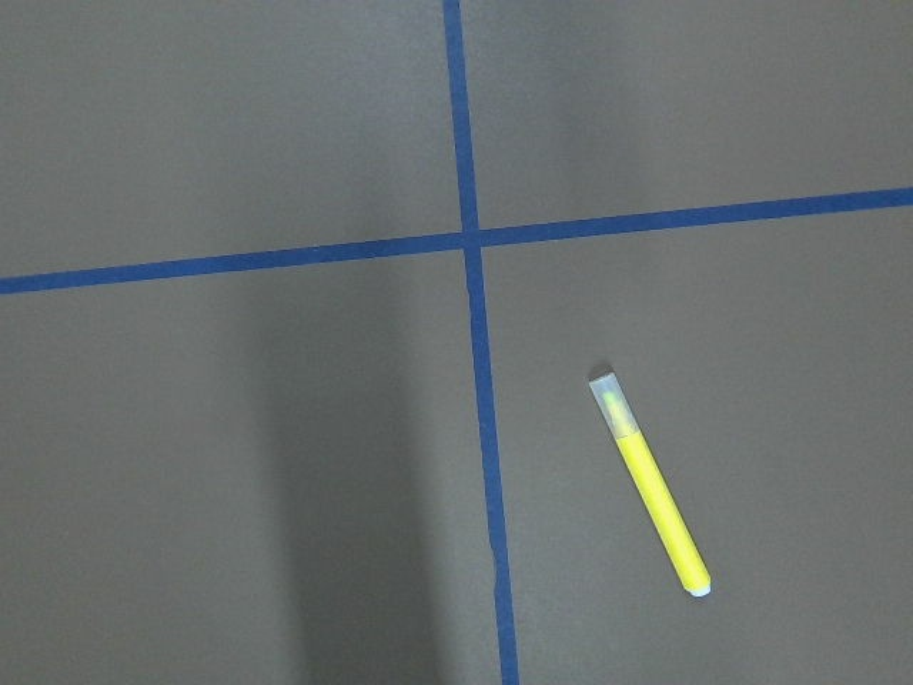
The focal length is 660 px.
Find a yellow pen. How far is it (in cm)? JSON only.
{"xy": [679, 545], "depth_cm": 37.3}
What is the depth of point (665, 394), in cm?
38.2
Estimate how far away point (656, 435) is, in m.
0.383
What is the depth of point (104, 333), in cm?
40.6
